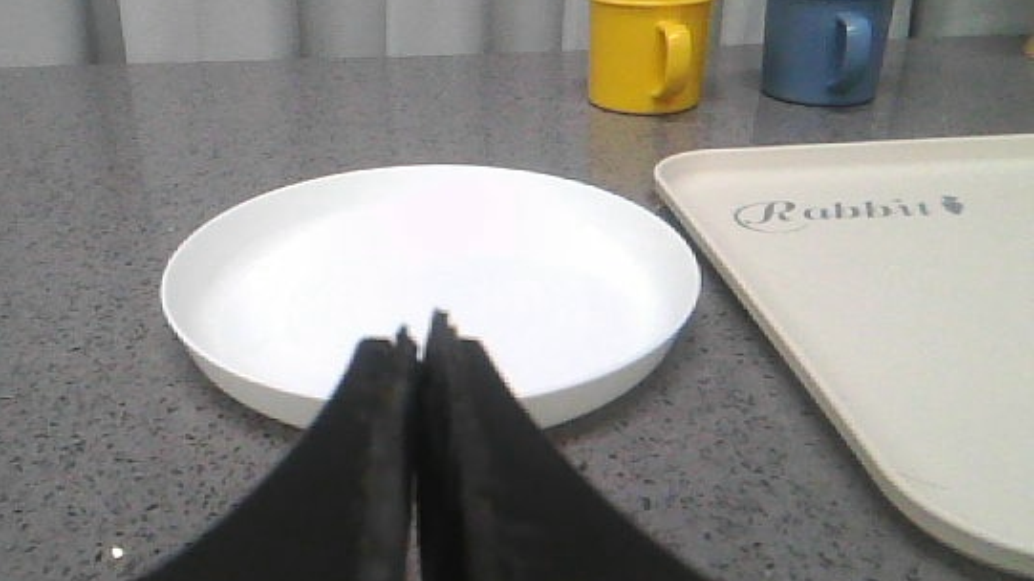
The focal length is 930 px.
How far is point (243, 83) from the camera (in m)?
0.656
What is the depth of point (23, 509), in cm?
24.4
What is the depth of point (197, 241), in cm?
35.2
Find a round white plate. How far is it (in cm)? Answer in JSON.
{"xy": [432, 278], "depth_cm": 35.9}
